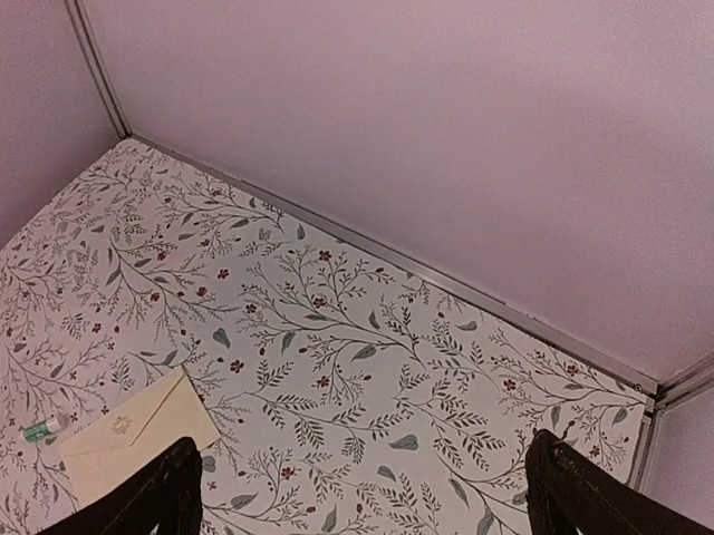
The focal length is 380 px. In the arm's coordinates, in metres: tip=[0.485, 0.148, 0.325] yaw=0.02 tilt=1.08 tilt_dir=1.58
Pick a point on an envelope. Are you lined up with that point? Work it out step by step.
Envelope: at (107, 451)
Going straight down, the gripper lands at: (362, 496)
Offset right in the picture ≈ -0.311 m
Offset up in the picture ≈ 0.021 m
Picture right, in the arm's axes = (cos(yaw), sin(yaw)) = (cos(0.02), sin(0.02)) = (1.000, 0.020)
Picture up, in the arm's axes = (-sin(yaw), cos(yaw)) = (-0.020, 1.000)
Move = offset right × picture right + offset up × picture up = -0.311 × (1.000, 0.020) + 0.021 × (-0.020, 1.000) = (-0.311, 0.015) m
New position = tip + move = (0.485, 0.148) + (-0.311, 0.015) = (0.174, 0.163) m
Length of the move = √((-0.311)² + 0.015²) = 0.311 m
Lined up (within 0.02 m)? 0.311 ≥ 0.02, so no
